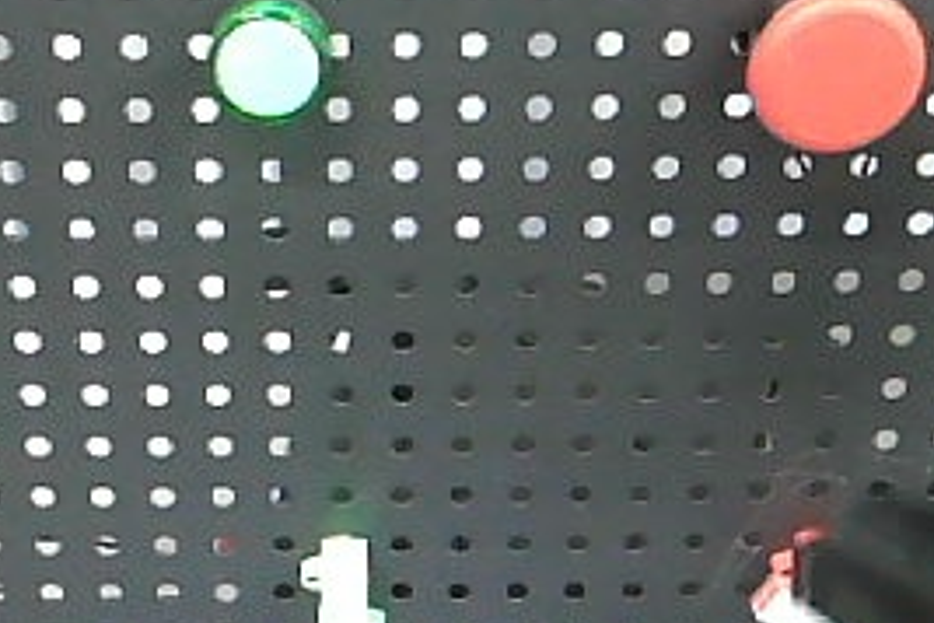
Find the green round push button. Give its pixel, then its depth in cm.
(271, 61), 38.9 cm
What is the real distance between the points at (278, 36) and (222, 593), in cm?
16.4
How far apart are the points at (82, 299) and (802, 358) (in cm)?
18.3
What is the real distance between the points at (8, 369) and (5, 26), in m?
0.092
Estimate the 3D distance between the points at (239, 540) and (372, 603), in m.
0.040
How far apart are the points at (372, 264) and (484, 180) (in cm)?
3.5
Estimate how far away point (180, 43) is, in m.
0.399
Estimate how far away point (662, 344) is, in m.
0.434
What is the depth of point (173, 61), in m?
0.403
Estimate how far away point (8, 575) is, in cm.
46.7
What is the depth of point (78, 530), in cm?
46.1
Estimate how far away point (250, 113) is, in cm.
39.4
